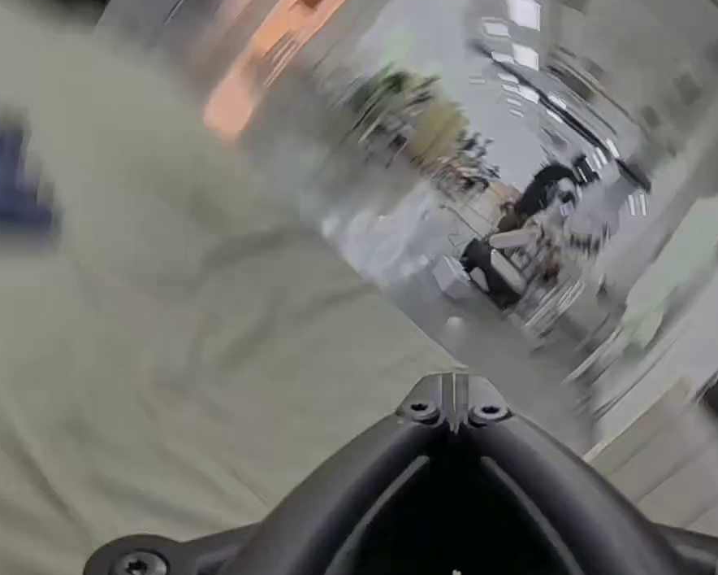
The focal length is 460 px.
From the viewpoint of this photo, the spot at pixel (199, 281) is 0.71 m away.
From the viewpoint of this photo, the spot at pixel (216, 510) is 0.47 m away.
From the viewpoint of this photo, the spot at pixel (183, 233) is 0.75 m away.
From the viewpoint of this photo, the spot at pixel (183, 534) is 0.43 m away.
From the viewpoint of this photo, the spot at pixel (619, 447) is 1.09 m away.
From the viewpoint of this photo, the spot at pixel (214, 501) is 0.48 m away.
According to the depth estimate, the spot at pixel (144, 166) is 0.77 m from the camera.
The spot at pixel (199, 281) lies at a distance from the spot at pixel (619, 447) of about 1.11 m.
